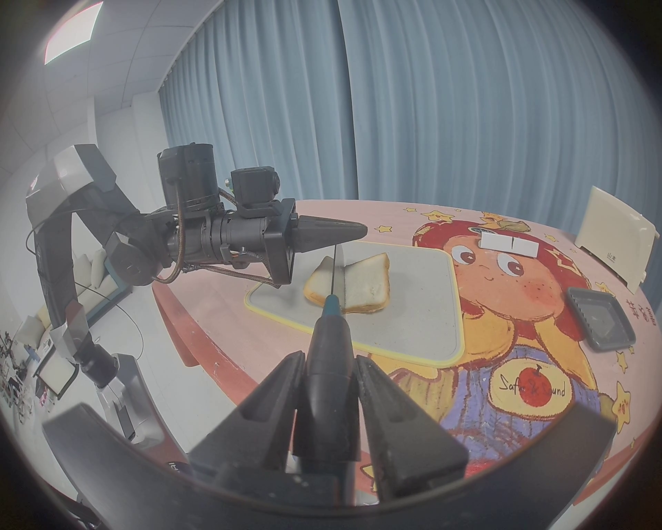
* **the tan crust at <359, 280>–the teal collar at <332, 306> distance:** 11 cm
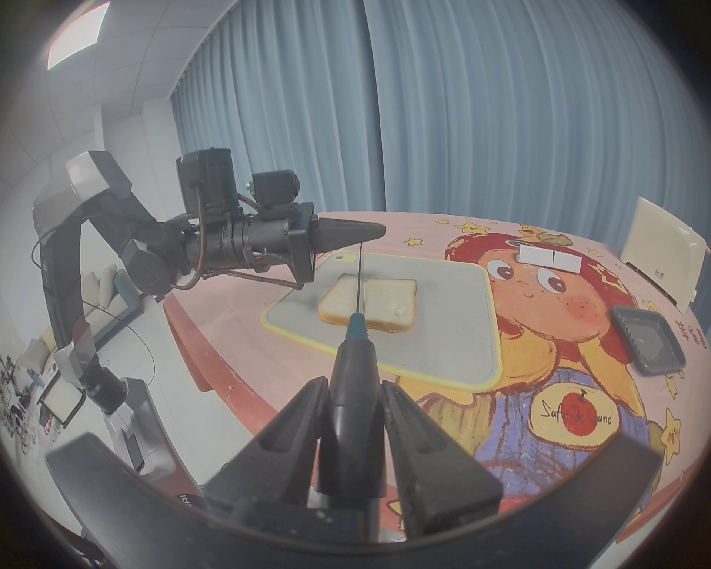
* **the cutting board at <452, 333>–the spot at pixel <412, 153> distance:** 100 cm
